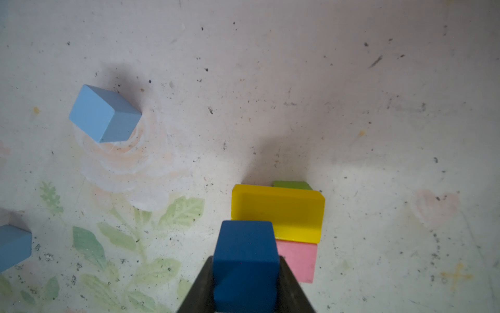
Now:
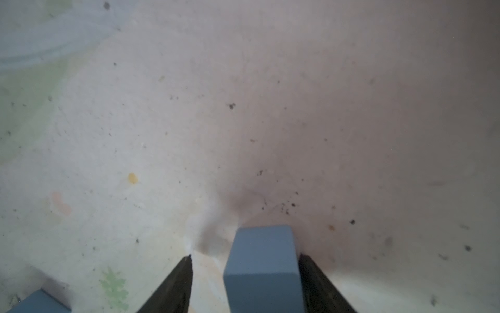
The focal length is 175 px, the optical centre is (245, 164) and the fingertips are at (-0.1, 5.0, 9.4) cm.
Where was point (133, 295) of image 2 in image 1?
[63, 197]
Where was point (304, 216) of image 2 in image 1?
[127, 89]
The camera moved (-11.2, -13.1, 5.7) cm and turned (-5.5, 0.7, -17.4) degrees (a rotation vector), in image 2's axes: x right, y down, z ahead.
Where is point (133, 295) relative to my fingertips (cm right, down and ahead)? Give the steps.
Same point in image 1: (63, 197)
Lens distortion: small
Corrected for the turn = (63, 197) rotated by (5.5, -0.7, 17.4) degrees = (59, 124)
Parallax in y = 124 − 295 = -171 px
Pixels from centre = 124 − 164 = -40 px
Depth = (focal length × move down − pixels from centre × move ahead) / parallax = (175 × (-13.1) − (-40) × 5.7) / (-171) = (-2292.5 − (-228)) / (-171) = -2064.5 / (-171) = 12.1 cm
Right of the camera ≈ -7.7 cm
Down from the camera ≈ 8.4 cm
Offset = (right, down, depth) − fingertips = (-7.7, 8.4, 12.1) − (-0.1, 5.0, 9.4) = (-7.6, 3.4, 2.7) cm
Between the fingers? no
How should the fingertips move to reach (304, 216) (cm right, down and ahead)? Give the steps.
Same point in image 1: (127, 89)
Lens distortion: small
Corrected for the turn = (127, 89) rotated by (5.5, -0.7, 17.4) degrees = (149, 33)
Parallax in y = 33 − 216 = -183 px
Pixels from centre = 33 − 164 = -131 px
Depth = (focal length × move down − pixels from centre × move ahead) / parallax = (175 × (-13.1) − (-131) × 5.7) / (-183) = (-2292.5 − (-746.7)) / (-183) = -1545.8 / (-183) = 8.4 cm
Right of the camera ≈ 2.9 cm
Down from the camera ≈ 2.3 cm
Offset = (right, down, depth) − fingertips = (2.9, 2.3, 8.4) − (-0.1, 5.0, 9.4) = (3.0, -2.7, -1.0) cm
Between the fingers? no
